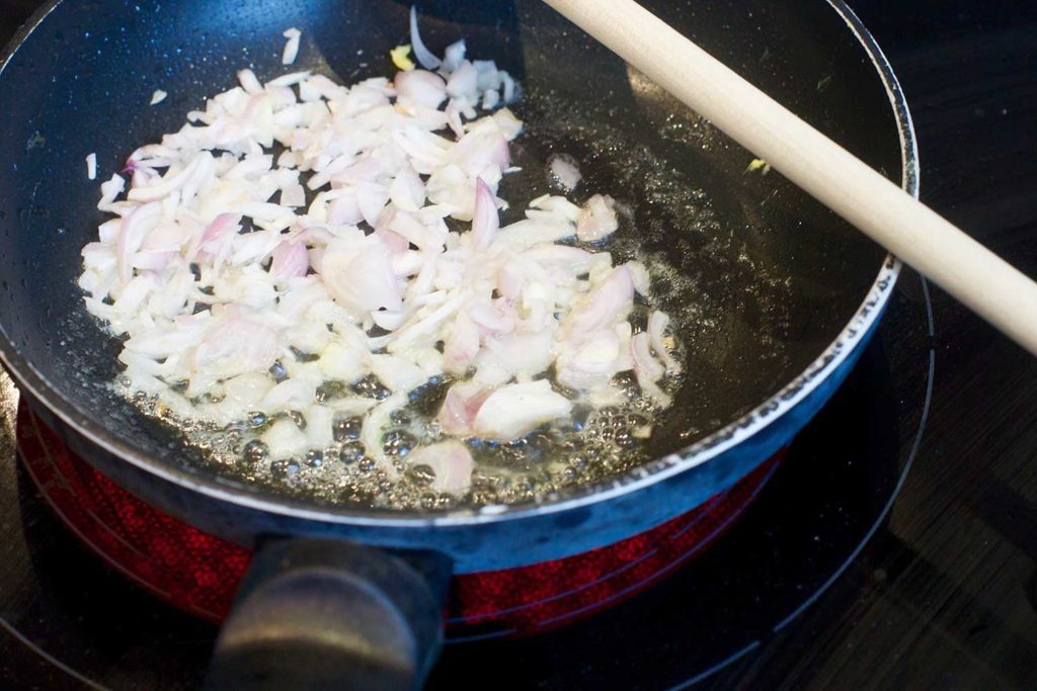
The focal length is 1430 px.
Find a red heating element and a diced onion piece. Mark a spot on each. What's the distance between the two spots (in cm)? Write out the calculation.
Red heating element: at (469, 606), depth ≈ 35.7 cm
Diced onion piece: at (519, 411), depth ≈ 38.6 cm
Offset in the image plane ≈ 4.9 cm
Depth offset = 38.6 - 35.7 = 2.9 cm
Total distance = sqrt(offset in the image plane^2 + depth offset^2) = sqrt(4.9^2 + 2.9^2) = 5.7 cm
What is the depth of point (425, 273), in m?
0.422
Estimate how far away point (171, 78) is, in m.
0.468
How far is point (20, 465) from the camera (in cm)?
38.1
